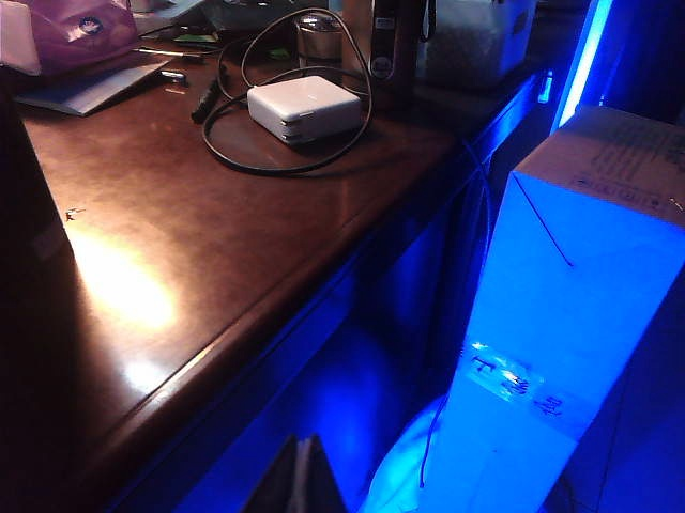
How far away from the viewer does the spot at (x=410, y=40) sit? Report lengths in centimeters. Around 44.4 centimetres.
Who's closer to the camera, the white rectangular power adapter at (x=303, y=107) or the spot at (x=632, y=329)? The spot at (x=632, y=329).
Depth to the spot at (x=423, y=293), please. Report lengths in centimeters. Around 86.5 centimetres.
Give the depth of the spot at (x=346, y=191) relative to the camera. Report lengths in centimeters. Around 35.8 centimetres.
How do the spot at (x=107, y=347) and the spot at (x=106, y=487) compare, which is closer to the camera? The spot at (x=106, y=487).
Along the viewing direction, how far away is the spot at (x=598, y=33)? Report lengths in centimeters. Around 57.7 centimetres.
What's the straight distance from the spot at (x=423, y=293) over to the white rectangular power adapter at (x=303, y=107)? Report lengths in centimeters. Around 52.3 centimetres.
